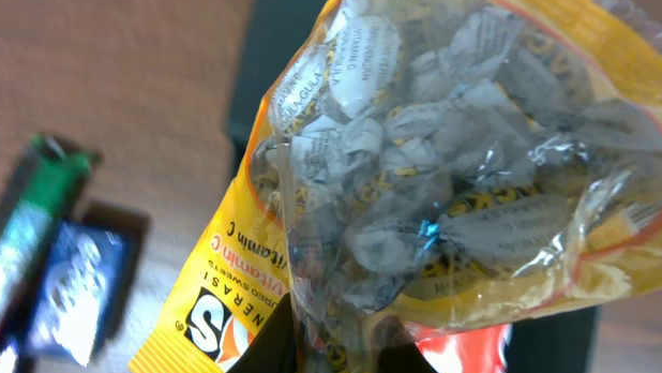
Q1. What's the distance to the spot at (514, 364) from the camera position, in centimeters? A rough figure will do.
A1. 22 centimeters or so.

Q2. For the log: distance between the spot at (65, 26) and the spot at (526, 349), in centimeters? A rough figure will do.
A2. Looks like 35 centimeters.

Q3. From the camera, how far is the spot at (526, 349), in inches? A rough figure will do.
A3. I'd estimate 9 inches.

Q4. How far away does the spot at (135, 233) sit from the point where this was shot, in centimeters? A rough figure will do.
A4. Close to 22 centimeters.

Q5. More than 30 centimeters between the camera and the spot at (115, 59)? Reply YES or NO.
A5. NO

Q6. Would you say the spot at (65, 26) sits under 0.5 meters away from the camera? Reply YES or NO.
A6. YES

